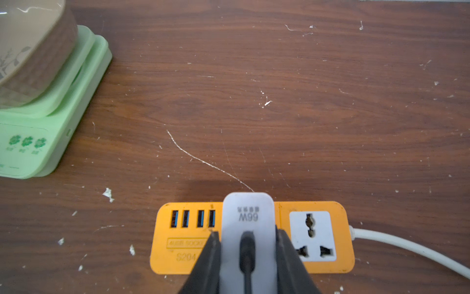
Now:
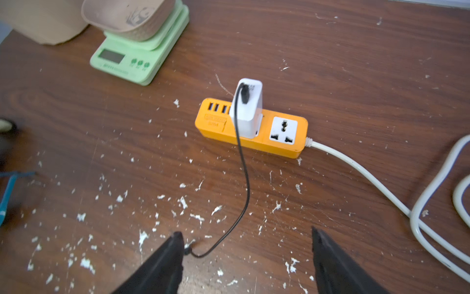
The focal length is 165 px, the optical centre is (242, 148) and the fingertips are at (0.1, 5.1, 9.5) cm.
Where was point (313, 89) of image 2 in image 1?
[312, 127]
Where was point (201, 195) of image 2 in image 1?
out of view
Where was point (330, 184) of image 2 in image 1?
[382, 275]
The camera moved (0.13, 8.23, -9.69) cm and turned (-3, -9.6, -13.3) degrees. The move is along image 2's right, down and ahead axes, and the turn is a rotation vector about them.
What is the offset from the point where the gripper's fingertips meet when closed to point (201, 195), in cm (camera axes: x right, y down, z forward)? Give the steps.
Match in image 1: out of view, so can't triangulate
Estimated depth ≈ 24.4 cm
Right of the camera ≈ -6.2 cm
Down from the camera ≈ 6.5 cm
From the fingertips = (right, down, depth) − fingertips = (-6.2, 6.5, 24.4) − (0.1, 5.1, 9.5) = (-6.3, 1.4, 14.9) cm
Is that point where the fingertips would close? no
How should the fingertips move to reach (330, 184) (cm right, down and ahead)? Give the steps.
Match in image 1: (382, 275)
Lens distortion: small
Corrected for the turn = (382, 275) rotated by (3, 9.6, 13.3) degrees = (390, 315)
Disparity in y = 315 − 184 = 131 px
Pixels from centre = 315 − 148 = 167 px
Depth = (focal length × move down − pixels from centre × move ahead) ÷ disparity = (165 × 8.23 − 167 × (-9.69)) ÷ 131 = (1357.95 − (-1618.23)) ÷ 131 = 2976.18 ÷ 131 = 22.7 cm
Right of the camera ≈ 12.0 cm
Down from the camera ≈ 4.7 cm
From the fingertips = (right, down, depth) − fingertips = (12.0, 4.7, 22.7) − (0.1, 5.1, 9.5) = (11.9, -0.4, 13.2) cm
Is that point where the fingertips would close? no
